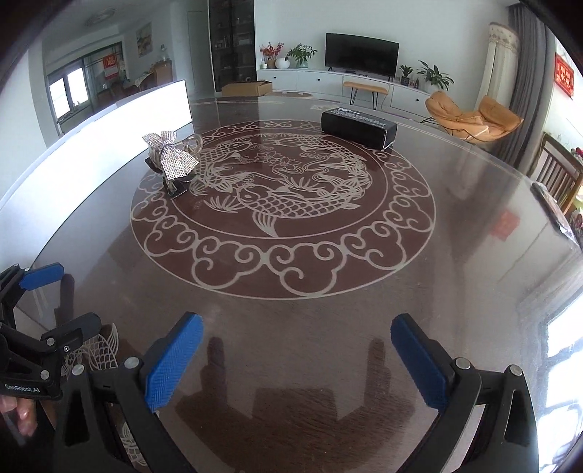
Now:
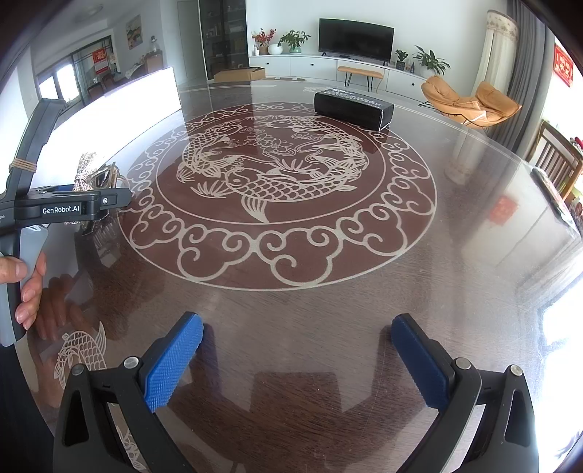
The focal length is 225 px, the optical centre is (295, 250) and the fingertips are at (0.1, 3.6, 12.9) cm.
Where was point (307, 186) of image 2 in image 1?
[314, 203]
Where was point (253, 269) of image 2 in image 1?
[263, 279]
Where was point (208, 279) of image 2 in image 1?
[221, 288]
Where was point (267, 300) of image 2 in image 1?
[276, 308]
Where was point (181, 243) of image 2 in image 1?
[195, 254]
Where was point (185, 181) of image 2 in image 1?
[198, 194]
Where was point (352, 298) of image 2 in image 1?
[354, 308]
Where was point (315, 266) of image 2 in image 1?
[320, 278]
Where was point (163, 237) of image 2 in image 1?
[177, 247]
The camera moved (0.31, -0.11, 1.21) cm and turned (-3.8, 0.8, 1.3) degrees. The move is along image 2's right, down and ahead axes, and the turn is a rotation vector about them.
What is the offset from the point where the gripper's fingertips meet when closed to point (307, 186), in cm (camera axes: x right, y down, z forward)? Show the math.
Same point in image 1: (314, 203)
Lens distortion: small
Without the rotation = (314, 203) rotated by (3.8, -0.8, -1.3) degrees = (310, 187)
Shift in x = 310 - 307 = 3 px, too small to triangulate
Estimated depth: about 17.9 cm
Right of the camera = (x - centre x) * depth / focal length = (307 - 295) * 17.9 / 225 = 1.0 cm
Down from the camera = (y - centre y) * depth / focal length = (186 - 250) * 17.9 / 225 = -5.1 cm
Offset = (right, down, depth) - fingertips = (1.0, -5.1, 17.9) - (0.1, 3.6, 12.9) = (0.9, -8.7, 5.0) cm
If I closed now, would that point be between the fingertips? no
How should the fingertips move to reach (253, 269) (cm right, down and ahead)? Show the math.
Same point in image 1: (263, 279)
Lens distortion: small
Without the rotation = (263, 279) rotated by (3.8, -0.8, -1.3) degrees = (260, 265)
Shift in x = 260 - 253 = 7 px, too small to triangulate
Estimated depth: about 13.3 cm
Right of the camera = (x - centre x) * depth / focal length = (253 - 295) * 13.3 / 225 = -2.5 cm
Down from the camera = (y - centre y) * depth / focal length = (269 - 250) * 13.3 / 225 = 1.1 cm
Offset = (right, down, depth) - fingertips = (-2.5, 1.1, 13.3) - (0.1, 3.6, 12.9) = (-2.6, -2.5, 0.4) cm
If I closed now, would that point be between the fingertips? no
